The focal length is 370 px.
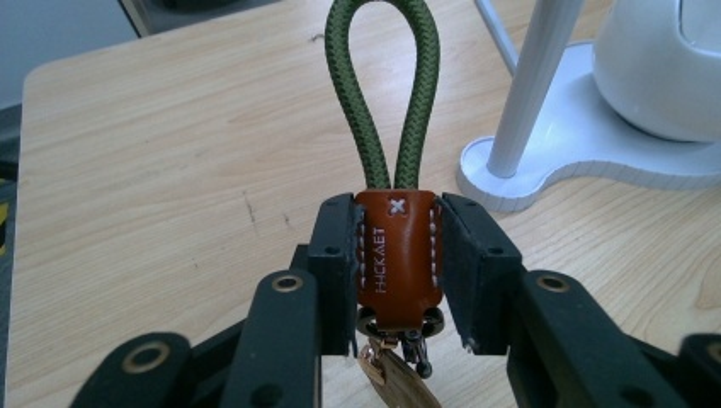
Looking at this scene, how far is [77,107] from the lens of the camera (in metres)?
0.330

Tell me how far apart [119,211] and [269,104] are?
0.145 m

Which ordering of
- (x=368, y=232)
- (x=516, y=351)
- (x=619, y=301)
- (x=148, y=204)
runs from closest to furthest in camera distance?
(x=516, y=351), (x=368, y=232), (x=619, y=301), (x=148, y=204)

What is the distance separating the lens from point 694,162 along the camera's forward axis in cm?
25.3

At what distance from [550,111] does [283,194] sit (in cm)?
21.6

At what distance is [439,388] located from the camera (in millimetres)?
185

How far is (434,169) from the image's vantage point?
274 mm

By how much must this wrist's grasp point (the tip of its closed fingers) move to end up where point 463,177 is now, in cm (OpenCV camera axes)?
(6.1, -2.6, 13.9)

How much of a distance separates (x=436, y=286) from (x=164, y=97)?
33.2cm

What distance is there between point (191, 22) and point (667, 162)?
5.924 ft

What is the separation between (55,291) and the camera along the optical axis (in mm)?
223

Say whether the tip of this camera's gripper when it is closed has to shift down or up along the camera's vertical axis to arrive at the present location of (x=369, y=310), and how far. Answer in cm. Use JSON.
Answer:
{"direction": "down", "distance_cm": 2.0}

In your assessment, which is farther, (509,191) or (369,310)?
(509,191)

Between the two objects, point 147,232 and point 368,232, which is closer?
point 368,232

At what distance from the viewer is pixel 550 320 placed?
0.061 m

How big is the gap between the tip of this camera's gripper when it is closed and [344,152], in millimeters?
181

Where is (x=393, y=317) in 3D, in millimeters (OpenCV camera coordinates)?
(8, 28, 93)

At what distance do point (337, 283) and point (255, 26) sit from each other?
410mm

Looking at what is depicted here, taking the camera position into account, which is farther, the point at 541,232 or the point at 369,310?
the point at 541,232

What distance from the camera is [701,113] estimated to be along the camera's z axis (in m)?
0.220

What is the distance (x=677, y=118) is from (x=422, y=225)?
9.31 inches

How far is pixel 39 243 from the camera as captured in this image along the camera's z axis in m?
0.244

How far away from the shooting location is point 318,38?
387mm

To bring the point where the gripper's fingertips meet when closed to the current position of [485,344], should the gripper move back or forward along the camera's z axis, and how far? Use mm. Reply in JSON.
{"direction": "back", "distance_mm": 34}

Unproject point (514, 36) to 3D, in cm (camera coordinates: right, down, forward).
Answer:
(15.7, -17.2, 37.6)

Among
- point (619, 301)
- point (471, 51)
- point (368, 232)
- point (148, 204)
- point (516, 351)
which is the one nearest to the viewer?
point (516, 351)

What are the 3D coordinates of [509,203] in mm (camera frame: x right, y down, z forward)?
(98, -1, 242)
